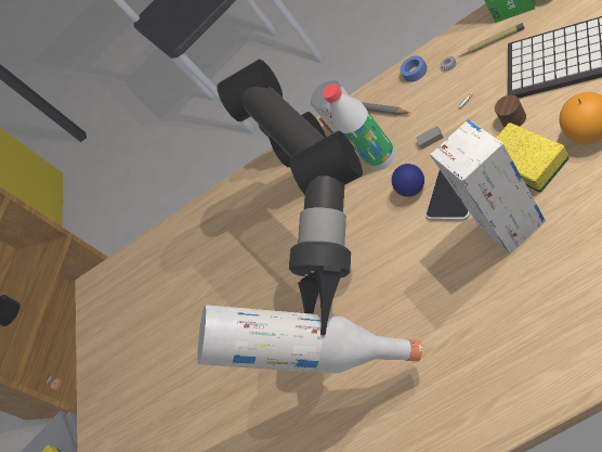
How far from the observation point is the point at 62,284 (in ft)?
8.961

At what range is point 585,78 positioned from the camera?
1.100m

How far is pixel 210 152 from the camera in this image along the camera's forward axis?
274.7cm

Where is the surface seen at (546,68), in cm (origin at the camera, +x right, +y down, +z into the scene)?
(41.6, -26.7, 114.5)

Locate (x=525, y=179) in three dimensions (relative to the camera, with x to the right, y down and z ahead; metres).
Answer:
(0.346, -0.072, 1.043)

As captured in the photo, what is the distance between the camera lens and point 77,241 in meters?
2.483

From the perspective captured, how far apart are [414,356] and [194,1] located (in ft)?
6.130

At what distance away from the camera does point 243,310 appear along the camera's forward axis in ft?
2.970

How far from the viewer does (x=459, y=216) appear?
3.601ft

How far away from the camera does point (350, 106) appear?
1.156m

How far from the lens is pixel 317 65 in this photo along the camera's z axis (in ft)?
8.743

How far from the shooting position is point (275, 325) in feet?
2.935

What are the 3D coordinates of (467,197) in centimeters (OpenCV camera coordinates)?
(23.3, -3.9, 95.5)

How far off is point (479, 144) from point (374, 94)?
20.04 inches
